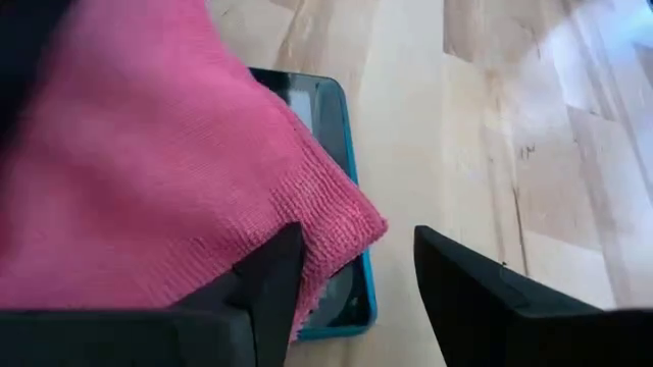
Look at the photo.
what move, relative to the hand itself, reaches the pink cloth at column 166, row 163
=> Left 0.064 m, up 0.025 m, forward 0.008 m
